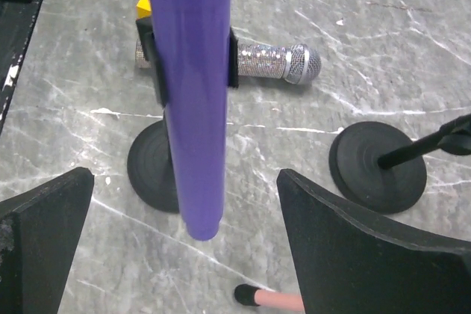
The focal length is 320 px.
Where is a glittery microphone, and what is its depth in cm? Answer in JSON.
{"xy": [290, 64], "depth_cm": 39.6}
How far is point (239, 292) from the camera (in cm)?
32.4
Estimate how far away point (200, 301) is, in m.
0.329
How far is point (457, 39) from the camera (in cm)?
48.4
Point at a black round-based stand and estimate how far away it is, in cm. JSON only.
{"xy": [385, 190], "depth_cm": 37.0}
